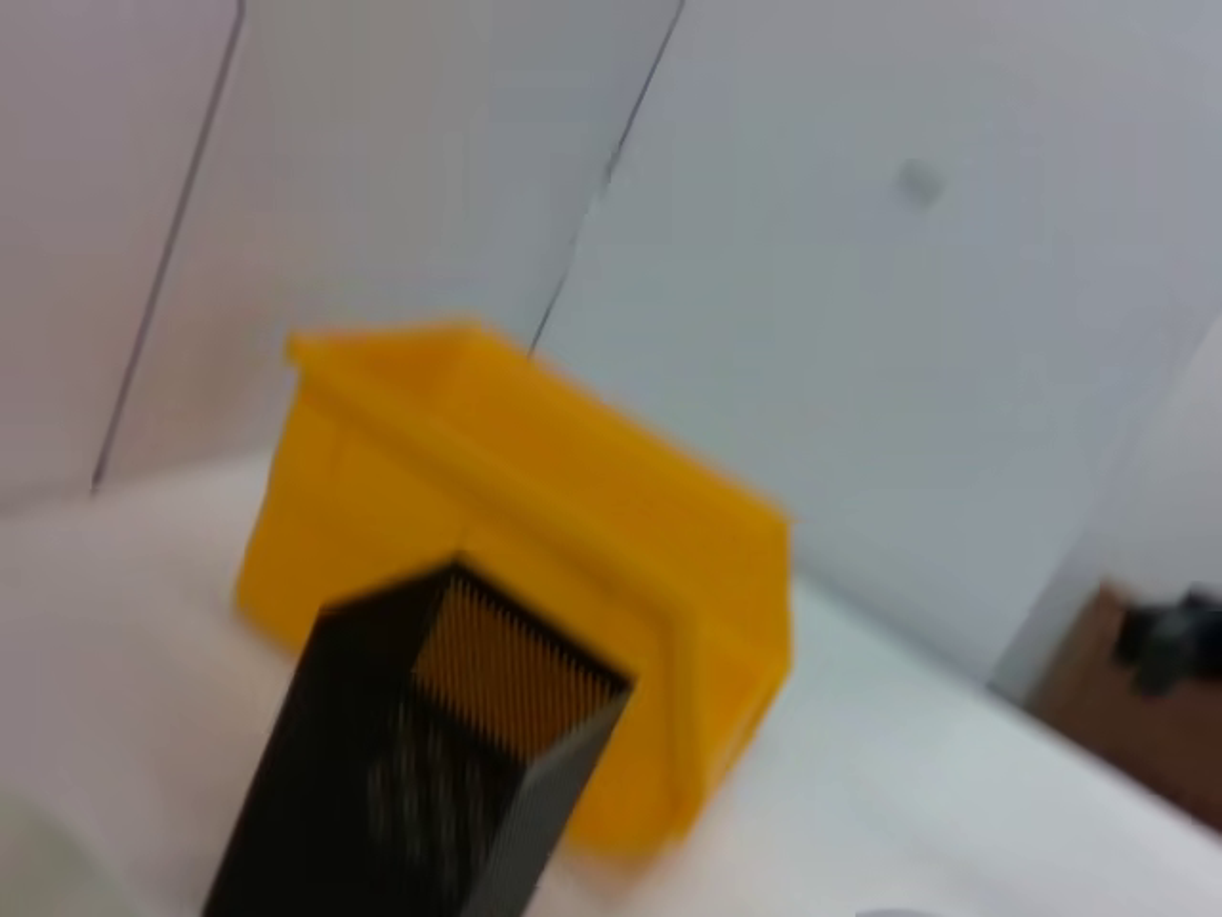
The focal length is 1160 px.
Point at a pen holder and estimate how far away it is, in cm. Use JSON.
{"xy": [411, 767], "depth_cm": 30.4}
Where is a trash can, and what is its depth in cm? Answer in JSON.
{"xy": [556, 518], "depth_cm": 41.3}
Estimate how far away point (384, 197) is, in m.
0.592
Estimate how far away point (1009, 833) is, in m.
0.611
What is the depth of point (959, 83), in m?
0.741
